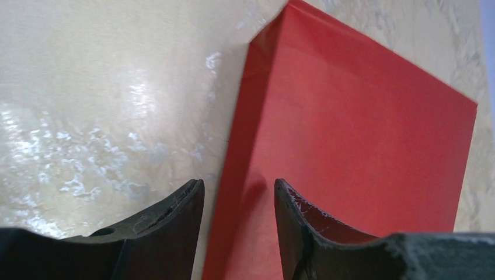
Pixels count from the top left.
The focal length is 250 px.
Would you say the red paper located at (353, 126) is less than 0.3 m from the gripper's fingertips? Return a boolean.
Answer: True
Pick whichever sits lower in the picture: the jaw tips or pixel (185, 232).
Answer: Pixel (185, 232)
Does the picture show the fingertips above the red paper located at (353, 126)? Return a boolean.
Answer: False
